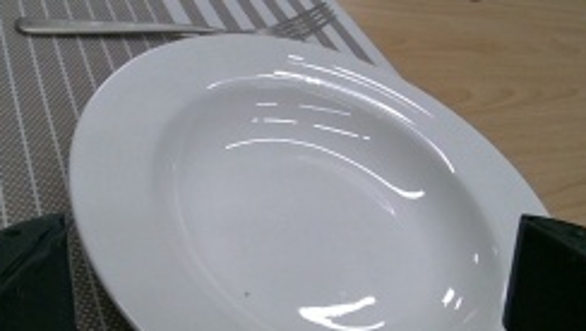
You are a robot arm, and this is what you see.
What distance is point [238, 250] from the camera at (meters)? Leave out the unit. 0.210
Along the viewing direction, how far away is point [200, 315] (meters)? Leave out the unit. 0.156
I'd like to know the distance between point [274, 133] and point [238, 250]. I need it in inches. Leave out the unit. 2.9
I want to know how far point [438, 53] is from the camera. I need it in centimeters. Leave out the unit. 43.0
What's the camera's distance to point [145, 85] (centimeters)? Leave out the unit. 21.9
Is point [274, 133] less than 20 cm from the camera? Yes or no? No
